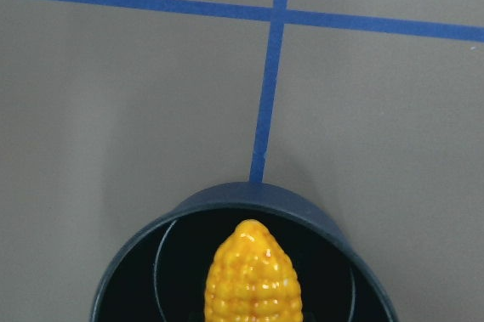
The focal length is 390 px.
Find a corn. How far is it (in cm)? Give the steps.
Location: (253, 285)
Opposite edges: (208, 271), (295, 271)
Apparent size = 295 - 208 = 87 px
Actual size ≈ 3.5 cm
Depth = focal length · actual size / apparent size = 390 · 3.5 / 87 = 15.7 cm
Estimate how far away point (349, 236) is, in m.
0.267
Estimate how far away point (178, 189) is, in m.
0.281
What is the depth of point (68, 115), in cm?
28.8
